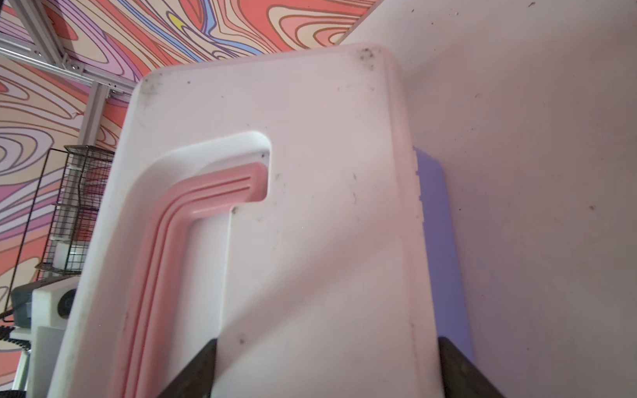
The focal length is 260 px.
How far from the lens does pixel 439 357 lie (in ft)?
0.272

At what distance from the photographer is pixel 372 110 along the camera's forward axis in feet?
0.339

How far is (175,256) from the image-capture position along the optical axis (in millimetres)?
110

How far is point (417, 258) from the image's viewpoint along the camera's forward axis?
83 mm

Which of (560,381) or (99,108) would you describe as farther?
(99,108)

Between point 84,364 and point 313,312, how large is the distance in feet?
0.278

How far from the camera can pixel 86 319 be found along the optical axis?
9.8cm

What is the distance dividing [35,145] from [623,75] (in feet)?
3.151

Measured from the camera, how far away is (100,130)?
68.9cm

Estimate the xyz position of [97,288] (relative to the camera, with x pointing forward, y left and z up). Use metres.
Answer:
(0.101, 0.084, -0.032)

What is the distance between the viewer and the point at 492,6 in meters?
0.210

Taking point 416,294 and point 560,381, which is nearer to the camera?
point 416,294

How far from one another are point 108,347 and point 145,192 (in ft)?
0.189

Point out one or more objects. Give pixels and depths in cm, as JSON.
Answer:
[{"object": "pink handle", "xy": [167, 254], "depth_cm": 10.9}]

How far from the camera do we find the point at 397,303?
79mm

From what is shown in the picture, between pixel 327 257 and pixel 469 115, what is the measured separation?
0.188m

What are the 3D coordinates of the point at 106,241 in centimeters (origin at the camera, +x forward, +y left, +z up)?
(10.7, 8.5, -1.6)

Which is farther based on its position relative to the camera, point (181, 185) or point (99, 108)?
point (99, 108)
